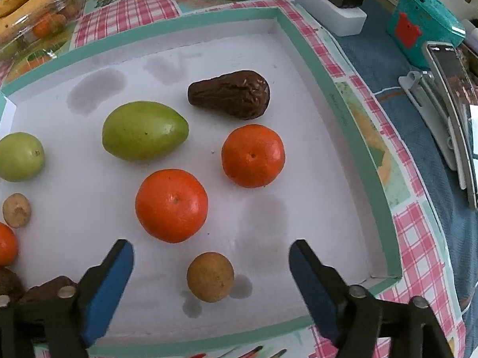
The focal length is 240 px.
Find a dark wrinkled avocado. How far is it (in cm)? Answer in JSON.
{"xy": [231, 95], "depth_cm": 14.4}
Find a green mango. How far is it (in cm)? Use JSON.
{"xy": [144, 131], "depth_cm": 13.2}
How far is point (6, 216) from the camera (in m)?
0.133
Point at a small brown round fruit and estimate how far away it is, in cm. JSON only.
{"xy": [210, 276], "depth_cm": 11.5}
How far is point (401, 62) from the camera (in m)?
0.189
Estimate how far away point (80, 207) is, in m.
0.153
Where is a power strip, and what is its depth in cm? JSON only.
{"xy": [326, 6], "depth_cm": 19.2}
